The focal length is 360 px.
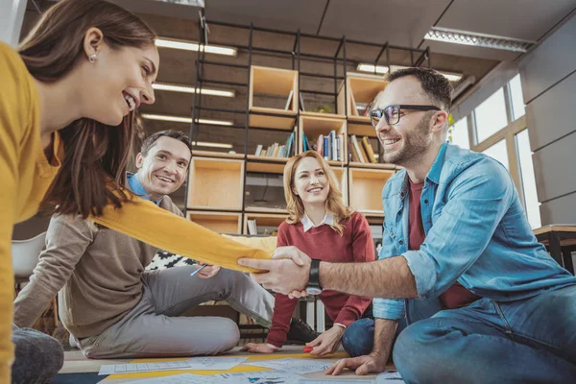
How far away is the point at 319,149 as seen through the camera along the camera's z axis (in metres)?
3.67

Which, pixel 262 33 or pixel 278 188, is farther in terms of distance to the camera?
pixel 278 188

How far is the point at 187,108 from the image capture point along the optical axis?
730 cm

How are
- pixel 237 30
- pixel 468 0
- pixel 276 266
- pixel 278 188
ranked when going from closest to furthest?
pixel 276 266, pixel 468 0, pixel 237 30, pixel 278 188

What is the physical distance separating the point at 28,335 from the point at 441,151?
53.3 inches

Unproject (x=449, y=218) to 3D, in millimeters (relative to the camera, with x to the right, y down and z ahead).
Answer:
(421, 69, 934)

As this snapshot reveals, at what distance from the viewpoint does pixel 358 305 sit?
5.32 ft

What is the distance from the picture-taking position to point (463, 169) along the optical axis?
1061 millimetres

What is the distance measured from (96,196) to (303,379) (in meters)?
0.78

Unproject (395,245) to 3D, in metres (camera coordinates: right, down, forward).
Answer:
(0.41, 0.21, 1.39)

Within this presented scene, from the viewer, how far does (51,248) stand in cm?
139

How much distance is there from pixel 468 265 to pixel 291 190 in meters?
1.36

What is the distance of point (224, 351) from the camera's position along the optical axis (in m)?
1.74

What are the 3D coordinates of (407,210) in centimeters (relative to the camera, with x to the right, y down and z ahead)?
(45, 7, 135)

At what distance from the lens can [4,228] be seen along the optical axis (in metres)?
0.47

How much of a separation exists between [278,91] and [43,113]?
371cm

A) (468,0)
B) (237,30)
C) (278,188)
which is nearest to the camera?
(468,0)

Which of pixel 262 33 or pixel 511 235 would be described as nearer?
pixel 511 235

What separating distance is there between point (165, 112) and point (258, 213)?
5.05 metres

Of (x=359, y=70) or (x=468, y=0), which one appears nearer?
(x=468, y=0)

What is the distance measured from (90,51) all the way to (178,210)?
1.35 metres

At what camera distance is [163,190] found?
184cm

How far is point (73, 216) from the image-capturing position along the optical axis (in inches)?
38.0
